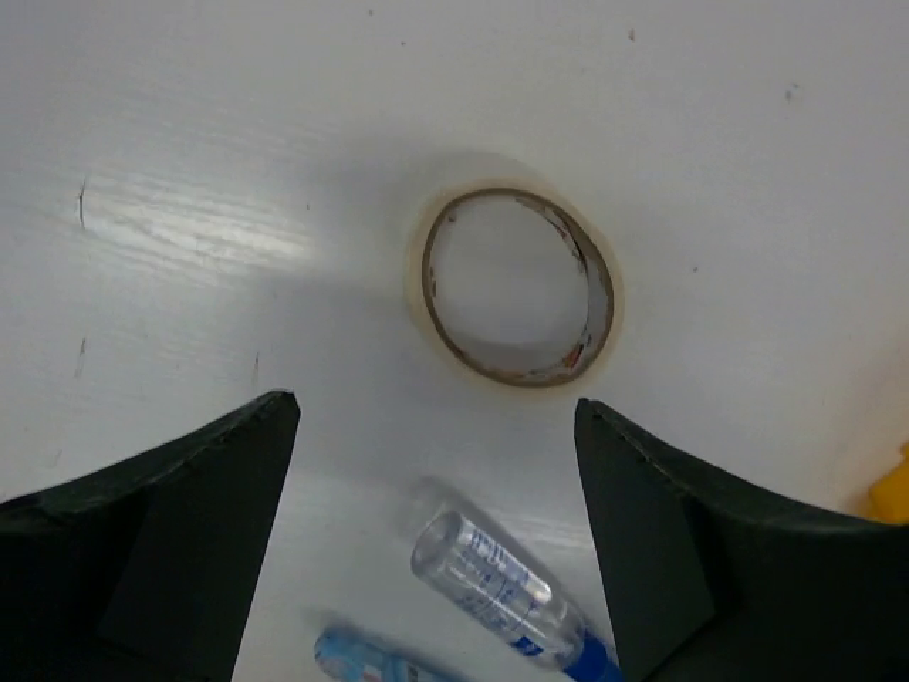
For the tape, the width is 10 centimetres.
The range from the camera to the tape is 23 centimetres.
